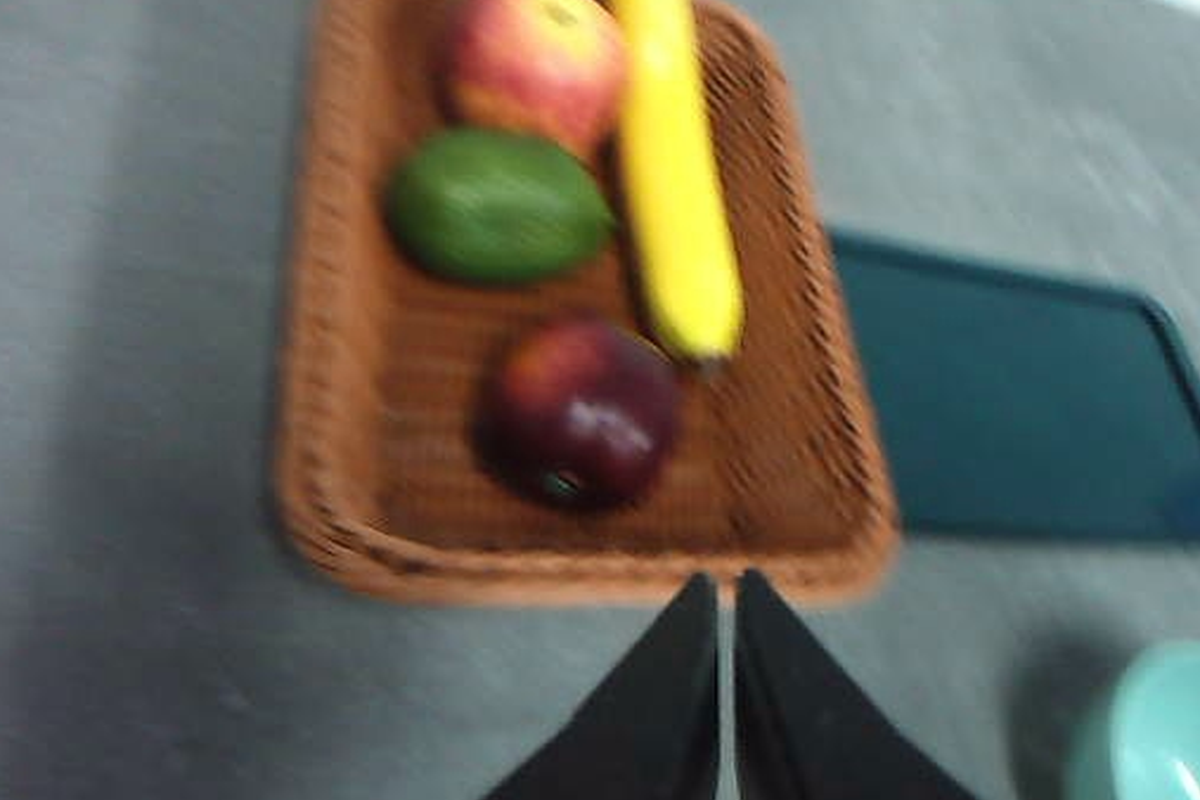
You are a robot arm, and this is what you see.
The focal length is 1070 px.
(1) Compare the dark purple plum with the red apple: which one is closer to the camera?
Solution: The dark purple plum.
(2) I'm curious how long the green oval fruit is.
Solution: It's about 78 mm long.
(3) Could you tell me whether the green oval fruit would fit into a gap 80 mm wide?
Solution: yes
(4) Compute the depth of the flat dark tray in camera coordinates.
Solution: That's 527 mm.
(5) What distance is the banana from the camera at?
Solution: Estimated at 424 mm.
